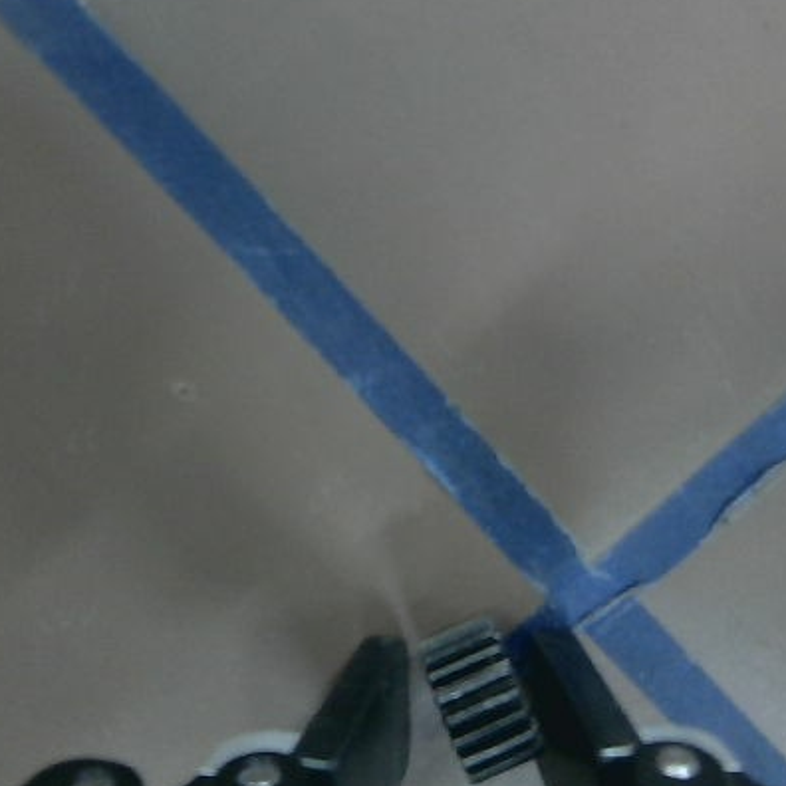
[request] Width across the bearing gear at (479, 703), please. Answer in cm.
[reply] about 1.3 centimeters
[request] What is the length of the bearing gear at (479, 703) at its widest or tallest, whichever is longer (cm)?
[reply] about 2.3 centimeters
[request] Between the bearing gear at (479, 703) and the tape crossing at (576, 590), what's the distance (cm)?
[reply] about 2.5 centimeters
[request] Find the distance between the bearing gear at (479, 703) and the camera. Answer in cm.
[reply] about 14.0 centimeters
